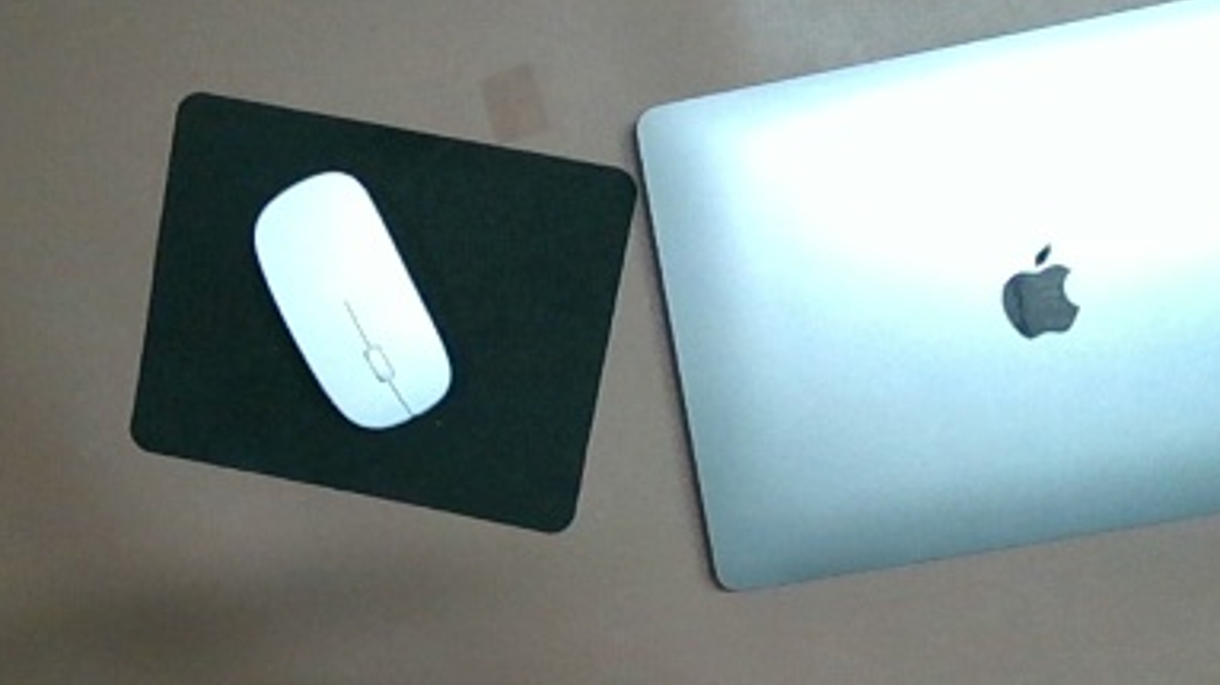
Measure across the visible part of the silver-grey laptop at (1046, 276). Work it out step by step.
Real span ≈ 20.9 cm
Endpoints: (1007, 36), (1089, 530)
Span in the image = √((1089 - 1007)² + (530 - 36)²) = 501 px
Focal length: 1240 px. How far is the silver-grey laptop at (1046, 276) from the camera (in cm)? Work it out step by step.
Distance = focal length · real span / span in the image = 1240 · 20.9 / 501 = 51.7 cm
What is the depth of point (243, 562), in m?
0.567
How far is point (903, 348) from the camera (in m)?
0.521
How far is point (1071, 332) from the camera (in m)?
0.514
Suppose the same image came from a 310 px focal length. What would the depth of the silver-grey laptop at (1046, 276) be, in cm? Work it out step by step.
Distance = focal length · real span / span in the image = 310 · 20.9 / 501 = 12.9 cm
